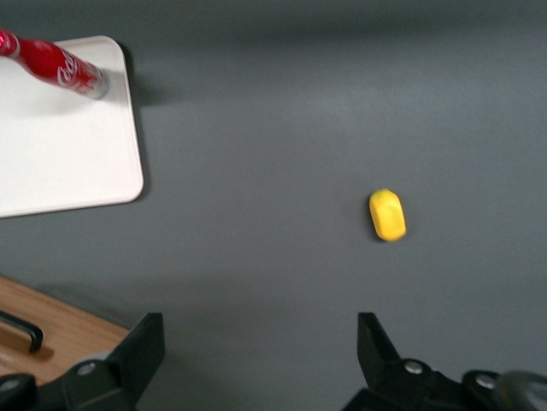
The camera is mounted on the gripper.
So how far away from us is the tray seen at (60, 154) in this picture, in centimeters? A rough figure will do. The tray seen at (60, 154) sits about 55 centimeters away.
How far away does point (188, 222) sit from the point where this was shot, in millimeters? About 553 millimeters.
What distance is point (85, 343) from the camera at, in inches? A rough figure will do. Approximately 20 inches.
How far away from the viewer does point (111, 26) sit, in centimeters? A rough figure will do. Estimated at 53 centimeters.
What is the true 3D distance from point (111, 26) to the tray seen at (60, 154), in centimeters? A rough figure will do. Looks like 23 centimeters.
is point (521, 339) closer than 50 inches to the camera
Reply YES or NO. YES
